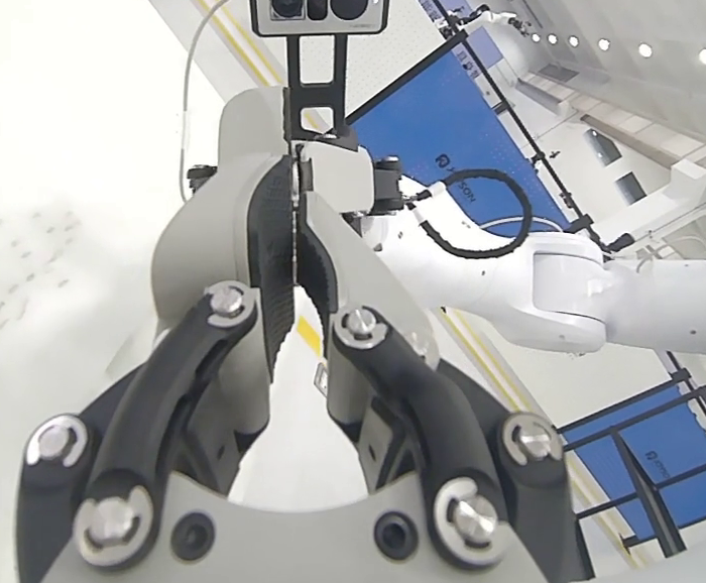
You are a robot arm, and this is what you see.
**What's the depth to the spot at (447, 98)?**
284.0 centimeters

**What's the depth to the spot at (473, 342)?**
391.8 centimeters

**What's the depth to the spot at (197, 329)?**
8.5 centimeters

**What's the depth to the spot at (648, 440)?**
349.9 centimeters

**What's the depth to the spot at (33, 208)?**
31.1 centimeters

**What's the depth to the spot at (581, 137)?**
622.0 centimeters

